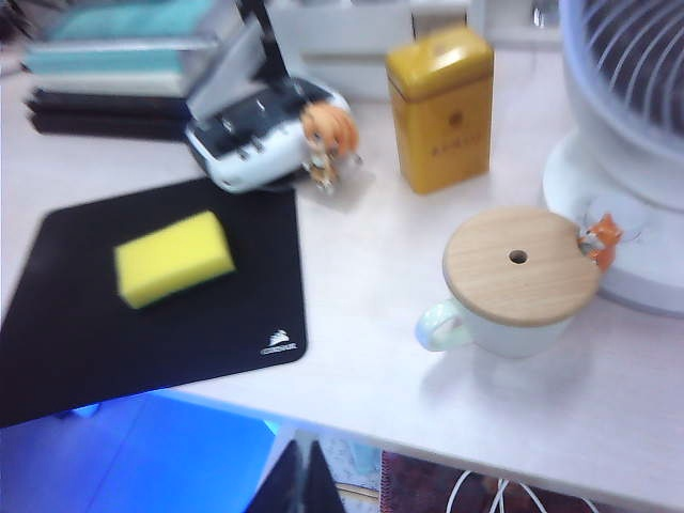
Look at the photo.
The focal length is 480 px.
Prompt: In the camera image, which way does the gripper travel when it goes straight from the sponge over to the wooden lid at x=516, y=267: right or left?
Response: right

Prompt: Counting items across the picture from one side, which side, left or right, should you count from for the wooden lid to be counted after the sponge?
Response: left

